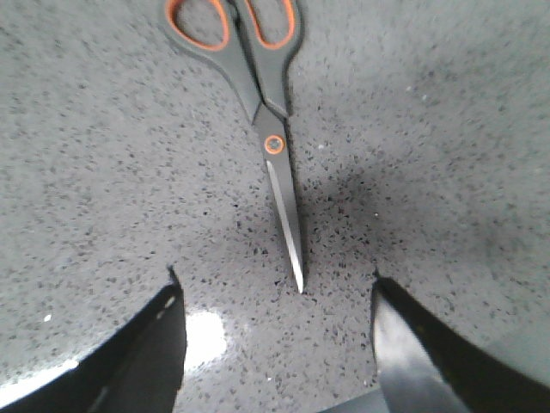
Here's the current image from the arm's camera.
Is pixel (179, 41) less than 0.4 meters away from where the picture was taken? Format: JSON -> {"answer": true}
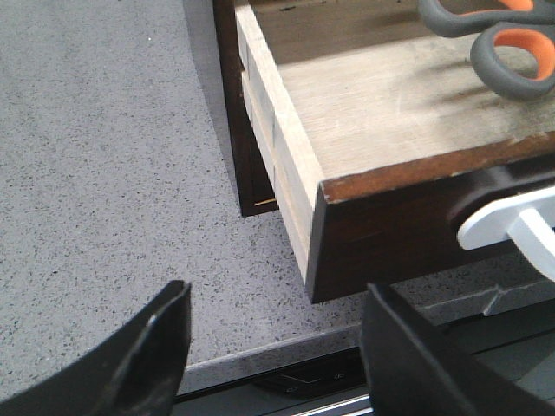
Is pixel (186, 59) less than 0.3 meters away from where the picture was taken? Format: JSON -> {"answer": false}
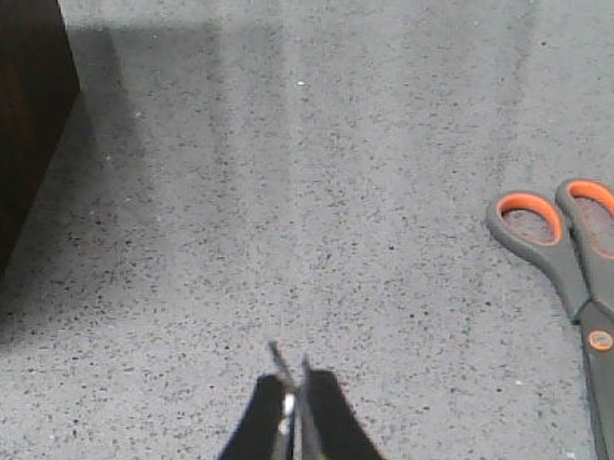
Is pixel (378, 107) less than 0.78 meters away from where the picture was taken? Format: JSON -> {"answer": true}
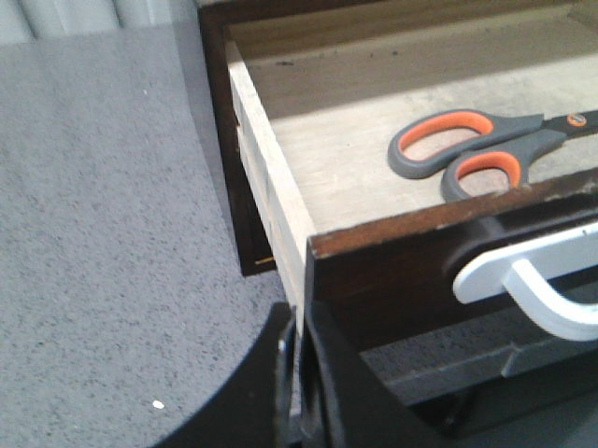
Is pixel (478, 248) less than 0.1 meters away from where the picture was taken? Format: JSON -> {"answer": false}
